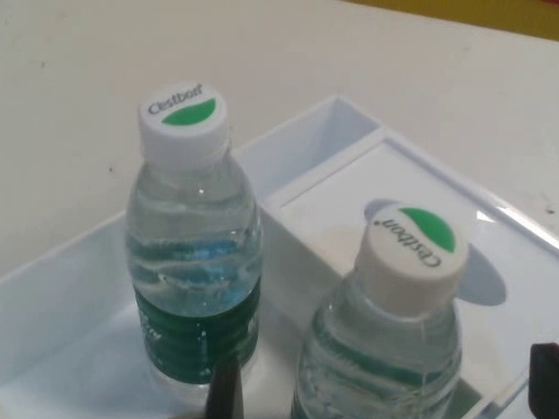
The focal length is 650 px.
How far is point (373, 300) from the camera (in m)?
0.210
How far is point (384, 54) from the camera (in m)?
0.594
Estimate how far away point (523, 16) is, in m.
0.871
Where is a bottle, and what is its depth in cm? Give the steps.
Position in the image: (379, 359)
Edges: (316, 315), (457, 376)
Size in the image = sqrt((457 - 316)**2 + (376 - 315)**2) = 154 px
Actual size ~ 5.6 cm
Depth = focal length * actual size / size in the image = 650 * 5.6 / 154 = 23.6 cm
